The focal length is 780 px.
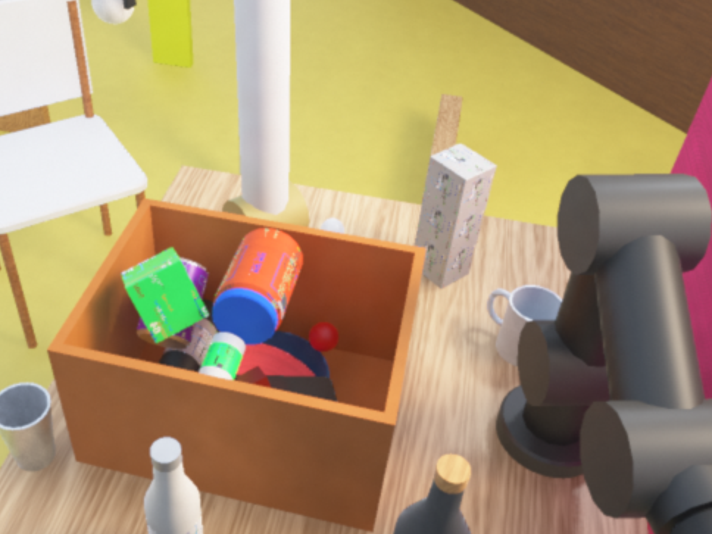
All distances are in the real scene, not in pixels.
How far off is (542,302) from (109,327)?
2.108ft

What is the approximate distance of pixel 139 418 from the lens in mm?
910

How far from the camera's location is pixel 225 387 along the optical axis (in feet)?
2.763

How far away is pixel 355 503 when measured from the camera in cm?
93.9

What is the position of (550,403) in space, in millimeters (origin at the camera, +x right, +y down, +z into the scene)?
(238, 168, 980)

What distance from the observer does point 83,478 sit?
98.3 cm

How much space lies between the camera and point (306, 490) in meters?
0.941

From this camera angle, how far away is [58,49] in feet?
6.944

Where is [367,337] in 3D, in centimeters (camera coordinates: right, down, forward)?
(1.6, 10.5, 116.4)

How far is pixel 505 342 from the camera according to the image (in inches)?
47.20

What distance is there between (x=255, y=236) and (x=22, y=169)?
132.9 cm

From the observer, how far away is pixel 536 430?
106.1 cm

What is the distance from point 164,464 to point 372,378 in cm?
45.8

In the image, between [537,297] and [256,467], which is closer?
[256,467]

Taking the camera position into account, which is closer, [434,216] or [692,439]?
[692,439]

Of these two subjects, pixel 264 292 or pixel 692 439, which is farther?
pixel 264 292

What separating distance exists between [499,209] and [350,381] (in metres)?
1.863
